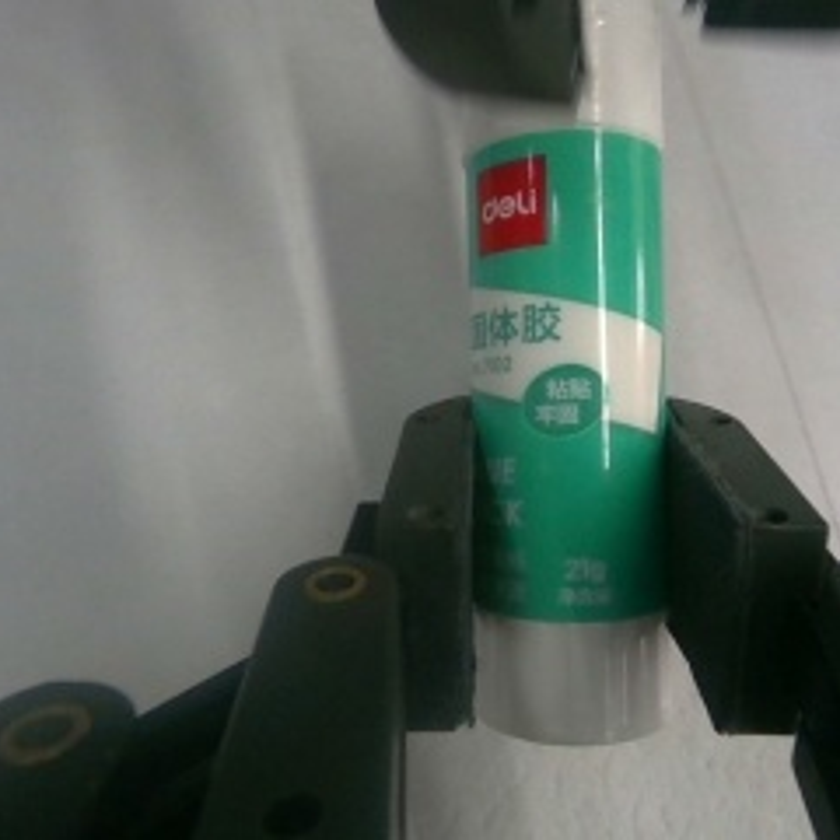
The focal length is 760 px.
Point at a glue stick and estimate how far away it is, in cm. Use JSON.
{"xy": [565, 162], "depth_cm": 7.7}
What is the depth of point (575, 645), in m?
0.077
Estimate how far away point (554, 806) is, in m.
0.119
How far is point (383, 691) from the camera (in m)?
0.053
